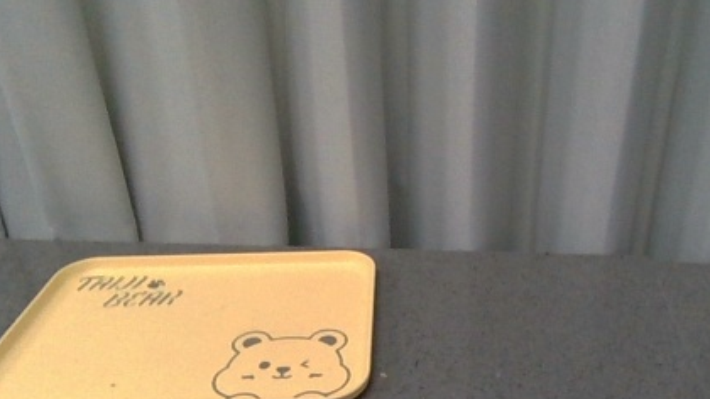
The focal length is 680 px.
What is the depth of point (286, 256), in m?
0.695
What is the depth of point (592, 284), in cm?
67.1
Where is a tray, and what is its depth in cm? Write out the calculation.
Pixel: (267, 328)
Edge pixels: (0, 339), (370, 327)
Size in the image = √((370 - 0)² + (339 - 327)²) = 370 px
Physical size ≈ 31.7 cm
Distance from the camera = focal length · physical size / size in the image = 680 · 31.7 / 370 = 58.3 cm
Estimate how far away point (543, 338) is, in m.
0.585
